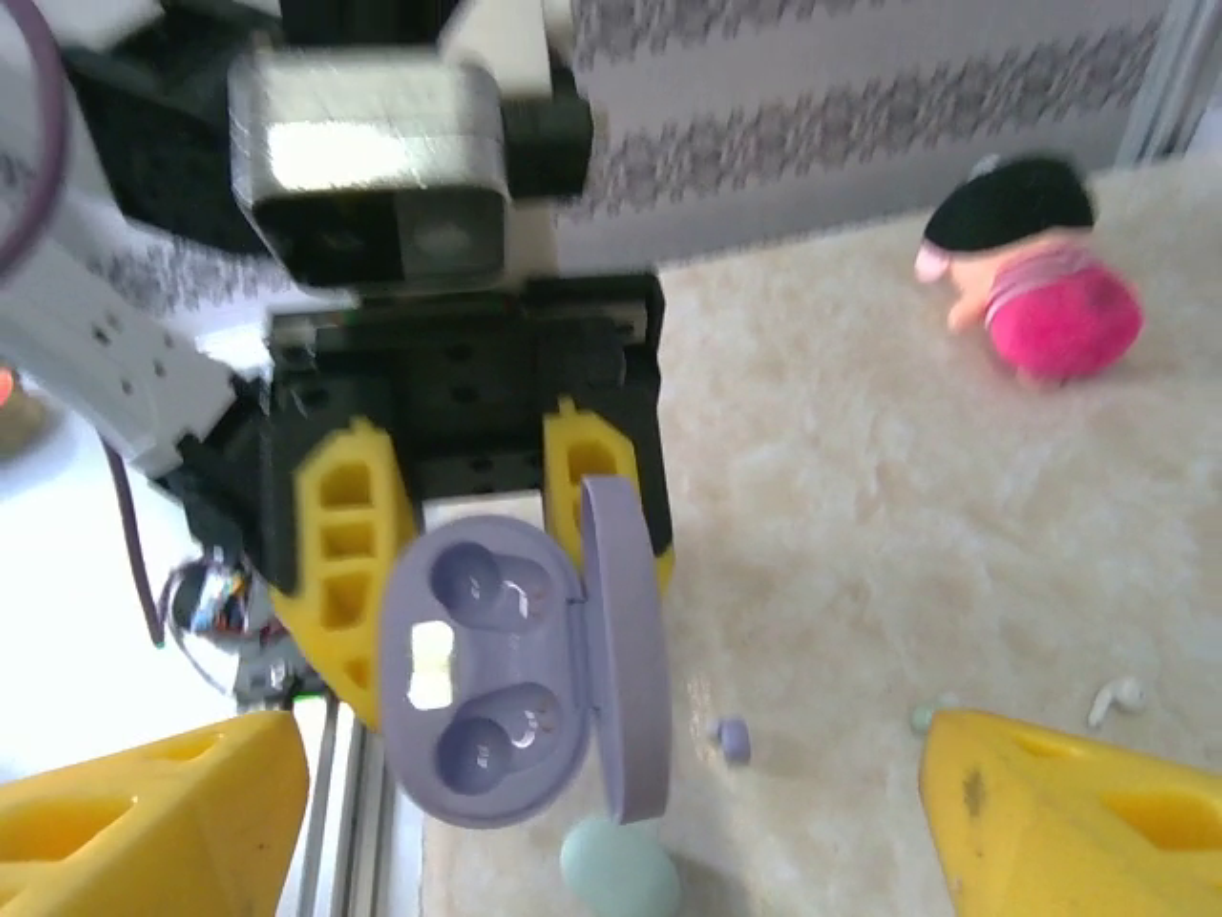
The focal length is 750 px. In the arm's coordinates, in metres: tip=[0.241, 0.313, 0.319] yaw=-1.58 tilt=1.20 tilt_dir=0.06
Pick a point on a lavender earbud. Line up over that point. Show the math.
Lavender earbud: pixel (730, 734)
Where the gripper would land: (656, 815)
Offset right in the image ≈ 0.004 m
Offset up in the image ≈ 0.122 m
Image right, in the arm's axes = (cos(yaw), sin(yaw)) = (cos(-1.58), sin(-1.58)) = (-0.009, -1.000)
Image up, in the arm's axes = (-sin(yaw), cos(yaw)) = (1.000, -0.009)
Move = offset right * image right + offset up * image up = 0.004 * (-0.009, -1.000) + 0.122 * (1.000, -0.009) = (0.122, -0.005) m
New position = tip + move = (0.241, 0.313) + (0.122, -0.005) = (0.363, 0.308) m
Distance to move = sqrt(0.122^2 + (-0.005)^2) = 0.122 m
Lined up to begin with (within 0.02 m)? 0.122 >= 0.02, so no
